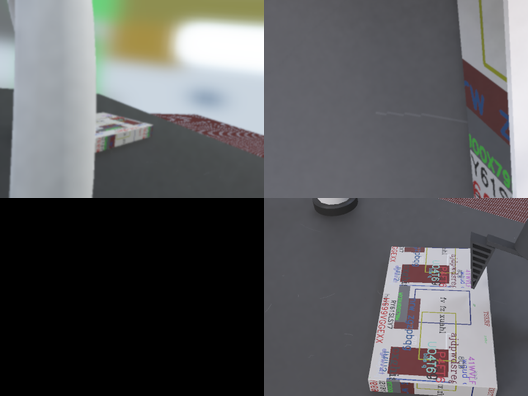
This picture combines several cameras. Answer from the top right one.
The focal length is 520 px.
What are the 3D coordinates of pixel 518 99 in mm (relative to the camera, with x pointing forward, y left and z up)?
(138, -31, 0)

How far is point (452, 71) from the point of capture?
16.1 cm

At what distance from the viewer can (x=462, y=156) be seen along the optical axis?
0.576 ft

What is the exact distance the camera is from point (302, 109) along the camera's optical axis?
14.9 cm

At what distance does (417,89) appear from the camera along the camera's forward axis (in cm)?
15.9

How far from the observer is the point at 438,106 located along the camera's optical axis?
6.47 inches

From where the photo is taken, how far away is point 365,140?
0.527 feet

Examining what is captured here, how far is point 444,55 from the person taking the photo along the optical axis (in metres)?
0.158

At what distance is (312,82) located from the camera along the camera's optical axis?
0.147m

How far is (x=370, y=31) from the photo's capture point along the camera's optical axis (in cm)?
14.6
